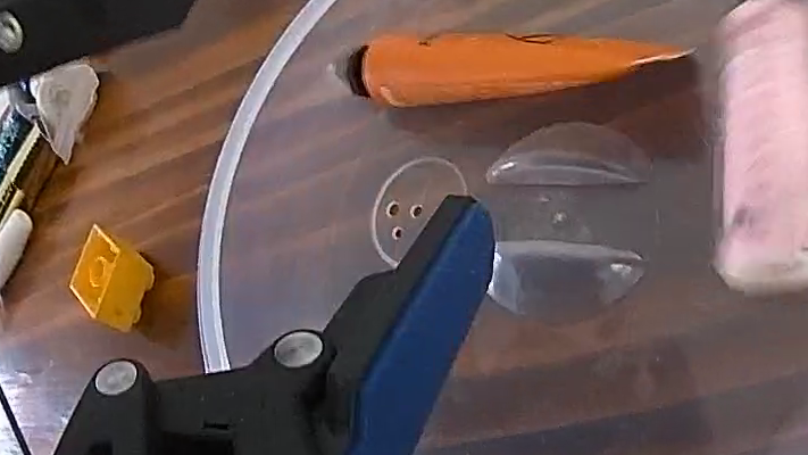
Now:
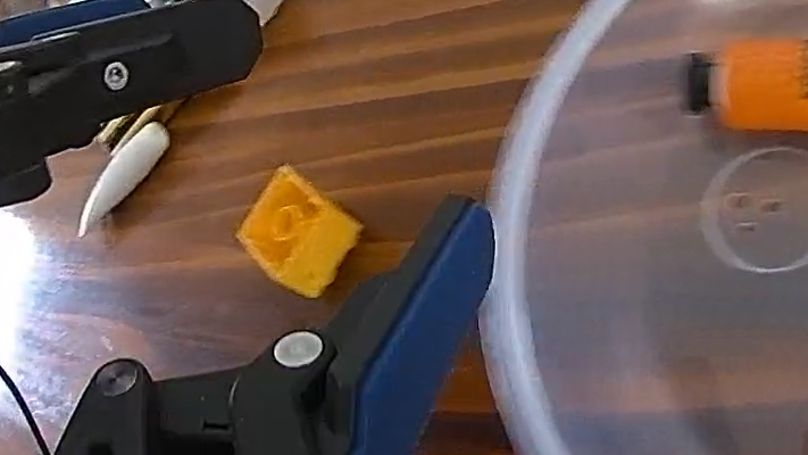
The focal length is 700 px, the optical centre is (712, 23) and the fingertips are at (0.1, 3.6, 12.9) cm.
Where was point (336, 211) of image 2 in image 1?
[135, 257]
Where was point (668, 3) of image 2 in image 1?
[344, 38]
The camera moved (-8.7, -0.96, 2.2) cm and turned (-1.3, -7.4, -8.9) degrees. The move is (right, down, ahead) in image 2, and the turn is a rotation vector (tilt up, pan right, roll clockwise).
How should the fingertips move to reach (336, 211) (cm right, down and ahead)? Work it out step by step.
Match in image 1: (135, 257)
Lens distortion: too large to triangulate
Estimated depth ≈ 19.5 cm
Right of the camera ≈ -12.1 cm
Down from the camera ≈ 6.0 cm
From the fingertips = (right, down, depth) - fingertips = (-12.1, 6.0, 19.5) - (0.1, 3.6, 12.9) = (-12.2, 2.4, 6.6) cm
If I closed now, would that point be between the fingertips? no
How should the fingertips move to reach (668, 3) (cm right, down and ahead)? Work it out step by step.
Match in image 1: (344, 38)
Lens distortion: too large to triangulate
Estimated depth ≈ 20.4 cm
Right of the camera = (x - centre x) · depth / focal length = (668 - 712) · 20.4 / 700 = -1.3 cm
Down from the camera = (y - centre y) · depth / focal length = (3 - 23) · 20.4 / 700 = -0.6 cm
From the fingertips = (right, down, depth) - fingertips = (-1.3, -0.6, 20.4) - (0.1, 3.6, 12.9) = (-1.4, -4.2, 7.5) cm
If I closed now, would that point be between the fingertips? no
